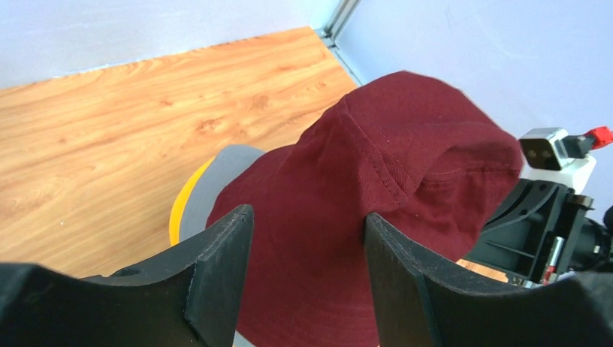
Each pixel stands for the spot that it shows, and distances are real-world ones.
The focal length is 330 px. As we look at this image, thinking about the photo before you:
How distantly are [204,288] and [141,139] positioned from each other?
0.449 m

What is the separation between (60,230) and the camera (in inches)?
14.99

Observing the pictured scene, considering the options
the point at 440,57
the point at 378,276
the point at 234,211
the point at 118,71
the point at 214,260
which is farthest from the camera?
the point at 440,57

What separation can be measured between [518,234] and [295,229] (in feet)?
0.901

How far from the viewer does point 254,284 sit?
0.163 m

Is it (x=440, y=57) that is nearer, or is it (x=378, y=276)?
(x=378, y=276)

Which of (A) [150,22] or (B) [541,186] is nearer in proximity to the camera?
(B) [541,186]

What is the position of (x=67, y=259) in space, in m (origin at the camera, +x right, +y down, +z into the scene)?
(-0.276, 0.099, 0.371)

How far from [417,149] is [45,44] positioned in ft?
1.587

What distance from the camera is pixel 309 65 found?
69.3 cm

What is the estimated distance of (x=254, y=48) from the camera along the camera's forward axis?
64.6 cm

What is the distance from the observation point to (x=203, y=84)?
55.7 cm

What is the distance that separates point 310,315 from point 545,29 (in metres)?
0.617

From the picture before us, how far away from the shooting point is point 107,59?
48.4cm

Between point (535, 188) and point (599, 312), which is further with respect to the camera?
point (535, 188)

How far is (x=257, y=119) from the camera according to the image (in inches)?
22.53

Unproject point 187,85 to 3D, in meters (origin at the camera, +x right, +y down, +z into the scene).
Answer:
(-0.199, -0.147, 0.542)

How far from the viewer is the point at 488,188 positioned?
0.589 feet

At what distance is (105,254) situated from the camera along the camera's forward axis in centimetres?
38.9

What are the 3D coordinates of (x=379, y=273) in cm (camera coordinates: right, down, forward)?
(2.5, 3.4, 10.9)

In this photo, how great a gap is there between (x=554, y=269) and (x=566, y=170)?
4.05 inches

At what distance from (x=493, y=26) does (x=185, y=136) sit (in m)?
0.568

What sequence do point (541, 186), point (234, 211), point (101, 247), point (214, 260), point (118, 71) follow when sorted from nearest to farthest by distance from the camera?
point (214, 260) < point (234, 211) < point (541, 186) < point (101, 247) < point (118, 71)
